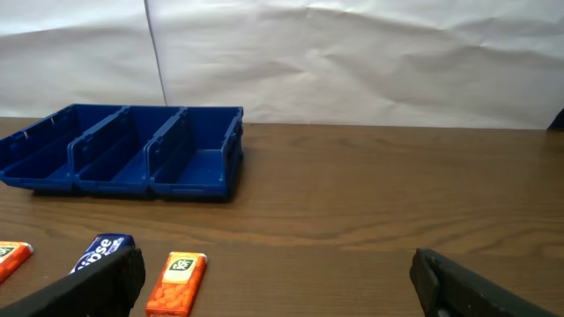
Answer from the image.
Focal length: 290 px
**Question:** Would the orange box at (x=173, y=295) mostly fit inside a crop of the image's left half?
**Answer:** yes

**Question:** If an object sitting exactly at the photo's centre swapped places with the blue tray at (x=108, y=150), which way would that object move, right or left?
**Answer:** left

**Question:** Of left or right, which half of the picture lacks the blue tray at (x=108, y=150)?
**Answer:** right

